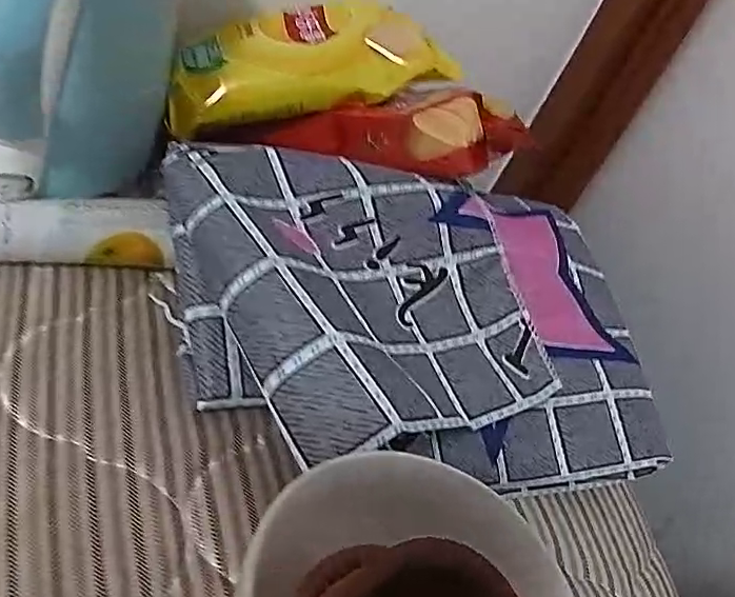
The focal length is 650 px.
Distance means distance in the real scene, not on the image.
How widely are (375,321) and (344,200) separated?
0.219 feet

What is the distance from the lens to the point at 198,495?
0.239 metres

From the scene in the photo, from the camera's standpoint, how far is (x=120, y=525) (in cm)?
21.4

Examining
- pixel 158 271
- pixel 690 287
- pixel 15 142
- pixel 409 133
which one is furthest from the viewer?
pixel 690 287

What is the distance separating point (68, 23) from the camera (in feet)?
0.870

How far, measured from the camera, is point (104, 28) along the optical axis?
0.281 m

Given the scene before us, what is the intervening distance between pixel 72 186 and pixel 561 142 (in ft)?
1.428

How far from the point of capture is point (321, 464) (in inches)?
7.86

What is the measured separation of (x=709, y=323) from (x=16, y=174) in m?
0.478

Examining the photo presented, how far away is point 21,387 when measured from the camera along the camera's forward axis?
9.50 inches

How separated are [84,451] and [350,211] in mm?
169

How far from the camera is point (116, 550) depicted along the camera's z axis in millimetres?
206

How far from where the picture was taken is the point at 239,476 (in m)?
0.254

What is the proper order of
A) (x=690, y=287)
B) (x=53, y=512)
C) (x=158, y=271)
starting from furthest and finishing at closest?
1. (x=690, y=287)
2. (x=158, y=271)
3. (x=53, y=512)

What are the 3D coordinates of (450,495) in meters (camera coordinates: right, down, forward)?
(0.031, 0.069, 0.223)

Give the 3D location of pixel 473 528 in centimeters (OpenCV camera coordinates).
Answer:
(4.0, 8.1, 22.3)

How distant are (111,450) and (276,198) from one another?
0.140 metres

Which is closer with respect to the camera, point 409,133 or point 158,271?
point 158,271

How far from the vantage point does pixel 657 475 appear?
0.482 m

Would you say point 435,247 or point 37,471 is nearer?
point 37,471

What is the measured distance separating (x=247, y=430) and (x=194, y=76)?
223 mm

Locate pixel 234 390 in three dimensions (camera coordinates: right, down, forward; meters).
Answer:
(-0.056, 0.038, 0.268)

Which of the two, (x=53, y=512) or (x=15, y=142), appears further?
(x=15, y=142)
